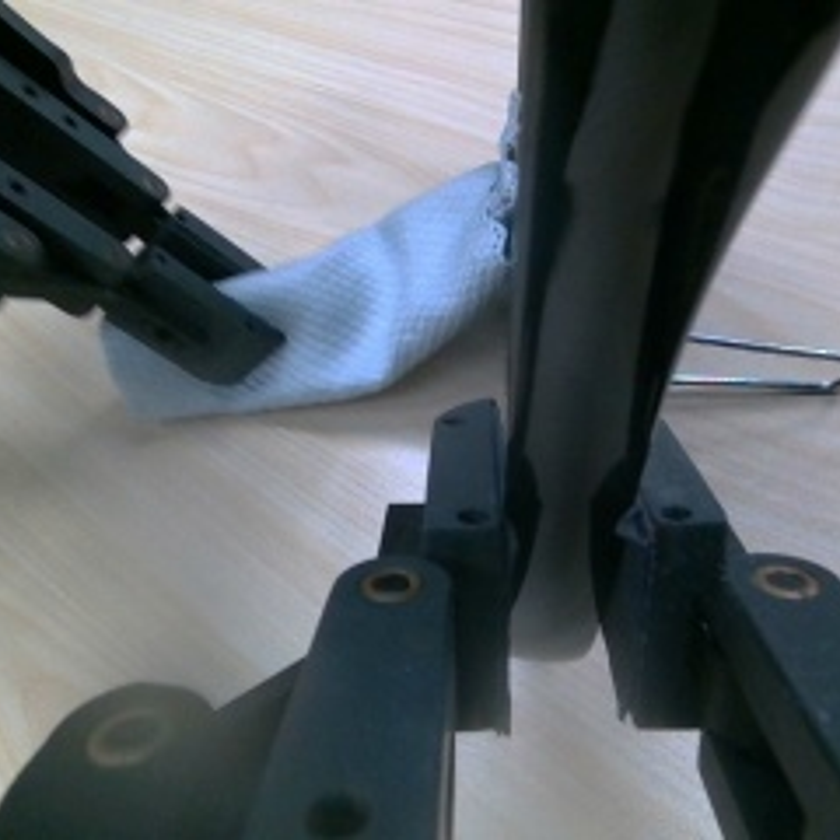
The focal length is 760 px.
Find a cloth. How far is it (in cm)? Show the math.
Pixel: (369, 306)
Endpoints: (314, 255), (381, 390)
Span in the image = √((381 - 314)² + (390 - 255)²) = 151 px
Actual span ≈ 4.0 cm
Depth = focal length · actual span / span in the image = 760 · 4.0 / 151 = 20.1 cm
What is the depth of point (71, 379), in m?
0.243
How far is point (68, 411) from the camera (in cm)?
23.5
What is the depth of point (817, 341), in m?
0.198
